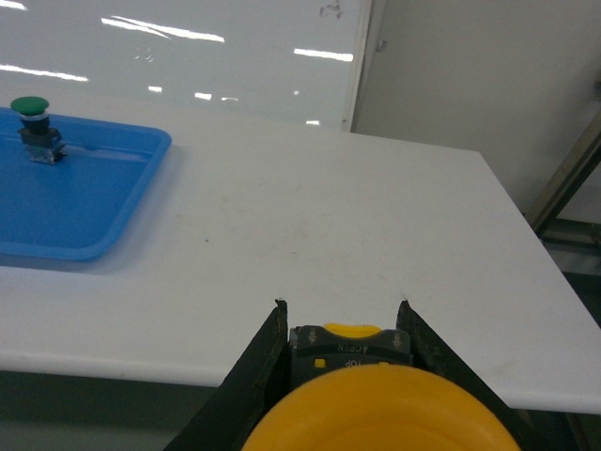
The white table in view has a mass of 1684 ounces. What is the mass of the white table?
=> The white table has a mass of 1684 ounces.
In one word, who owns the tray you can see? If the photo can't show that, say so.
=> Unknown
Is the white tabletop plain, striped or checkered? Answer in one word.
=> Plain
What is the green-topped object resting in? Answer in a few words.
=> In the blue tray
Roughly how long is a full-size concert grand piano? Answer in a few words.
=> About 2.7 metres
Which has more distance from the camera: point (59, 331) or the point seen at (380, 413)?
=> Point (59, 331).
